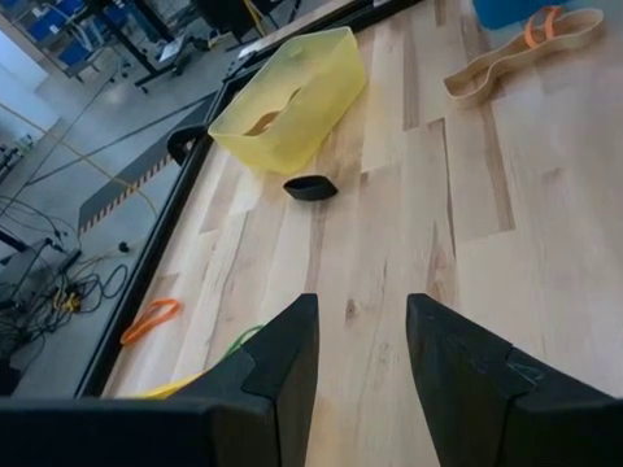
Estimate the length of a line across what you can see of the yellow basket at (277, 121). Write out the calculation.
Real span: about 19.7 cm
Edge pixels: (243, 162), (352, 33)
Span in pixels = sqrt((352 - 243)^2 + (162 - 33)^2) = 169 px
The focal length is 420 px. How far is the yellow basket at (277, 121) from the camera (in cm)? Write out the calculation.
Depth = focal length * real span / span in pixels = 420 * 19.7 / 169 = 49.0 cm
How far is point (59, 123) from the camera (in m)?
5.142
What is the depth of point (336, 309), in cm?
33.5
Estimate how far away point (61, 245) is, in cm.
310.1
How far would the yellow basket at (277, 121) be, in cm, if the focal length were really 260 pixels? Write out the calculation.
Depth = focal length * real span / span in pixels = 260 * 19.7 / 169 = 30.3 cm
